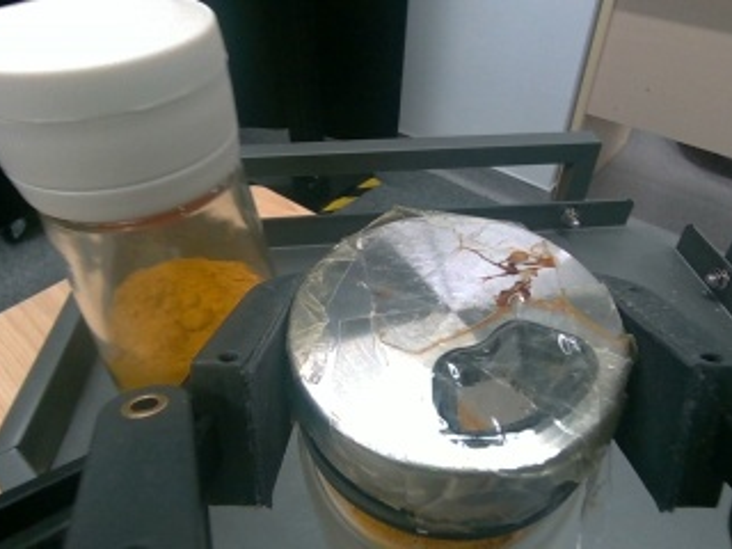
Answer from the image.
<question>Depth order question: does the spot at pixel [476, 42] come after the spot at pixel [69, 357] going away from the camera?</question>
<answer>Yep</answer>
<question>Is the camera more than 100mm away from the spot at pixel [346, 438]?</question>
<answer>Nope</answer>
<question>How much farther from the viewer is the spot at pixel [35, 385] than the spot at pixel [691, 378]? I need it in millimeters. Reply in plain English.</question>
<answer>The distance from the camera to the spot at pixel [35, 385] minus the distance to the spot at pixel [691, 378] comes out to 115mm.</answer>
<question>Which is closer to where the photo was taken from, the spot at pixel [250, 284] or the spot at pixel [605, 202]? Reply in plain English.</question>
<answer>When the spot at pixel [250, 284] and the spot at pixel [605, 202] are compared by distance to the camera, the closer is the spot at pixel [250, 284].</answer>
